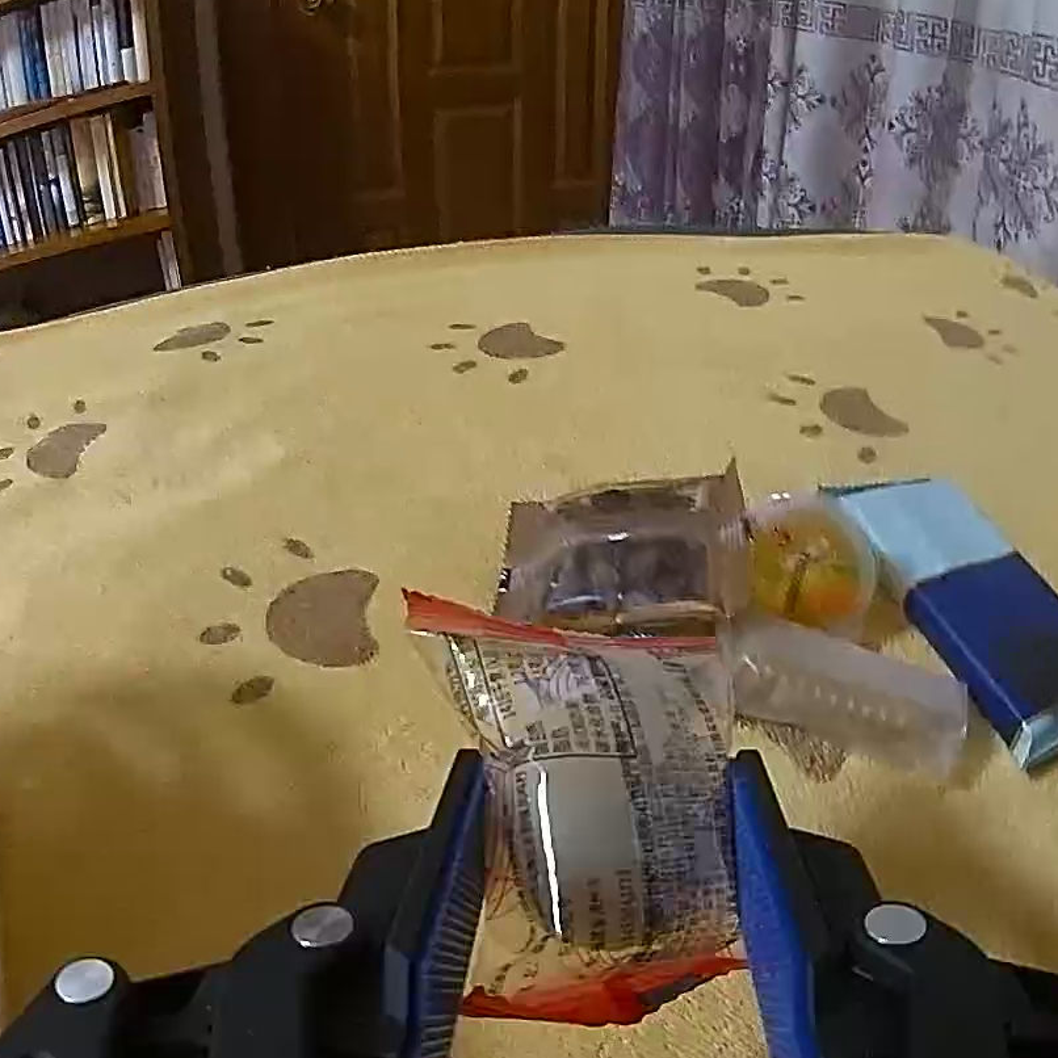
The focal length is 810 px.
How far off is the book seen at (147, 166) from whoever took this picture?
~1.166 metres
